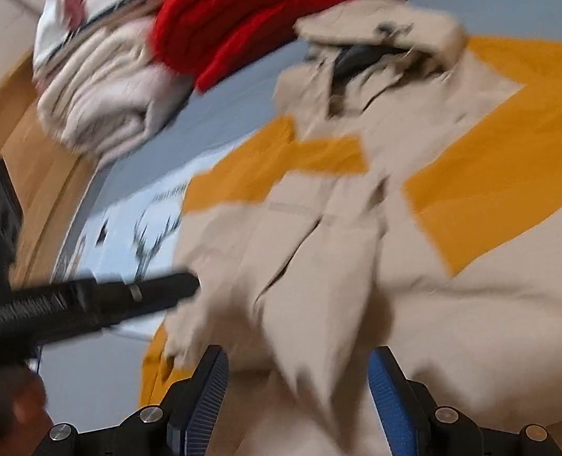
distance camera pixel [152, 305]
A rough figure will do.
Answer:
15 cm
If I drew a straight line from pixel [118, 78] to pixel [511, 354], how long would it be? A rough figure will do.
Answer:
93 cm
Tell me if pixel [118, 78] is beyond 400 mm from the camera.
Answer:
yes
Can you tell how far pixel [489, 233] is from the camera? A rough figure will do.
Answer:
17 cm
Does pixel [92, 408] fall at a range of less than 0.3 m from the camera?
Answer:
no
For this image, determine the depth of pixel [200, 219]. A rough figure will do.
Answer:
36 cm
